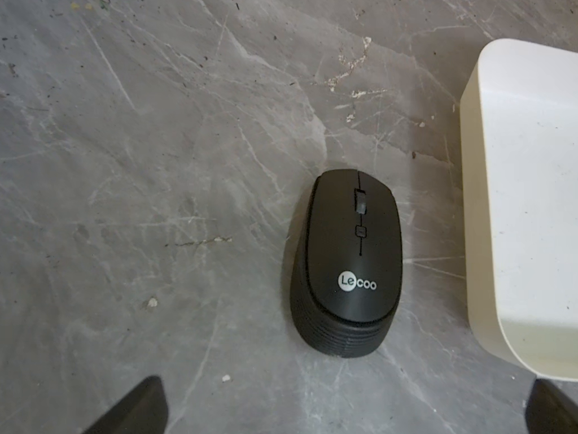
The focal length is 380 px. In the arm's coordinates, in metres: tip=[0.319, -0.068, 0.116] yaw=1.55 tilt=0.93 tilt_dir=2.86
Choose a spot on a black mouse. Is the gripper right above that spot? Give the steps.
Black mouse: pixel (347, 264)
Spot straight below the gripper: (269, 382)
Offset right in the picture ≈ 0.031 m
Offset up in the picture ≈ 0.053 m
Picture right, in the arm's axes = (cos(yaw), sin(yaw)) = (cos(1.55), sin(1.55)) = (0.021, 1.000)
Picture up, in the arm's axes = (-sin(yaw), cos(yaw)) = (-1.000, 0.021)
Move = offset right * picture right + offset up * picture up = 0.031 * (0.021, 1.000) + 0.053 * (-1.000, 0.021) = (-0.052, 0.032) m
Target = tip + move = (0.319, -0.068) + (-0.052, 0.032) = (0.267, -0.036) m
Distance to move = sqrt((-0.052)^2 + 0.032^2) = 0.061 m
Lined up (within 0.02 m)? 0.061 >= 0.02, so no
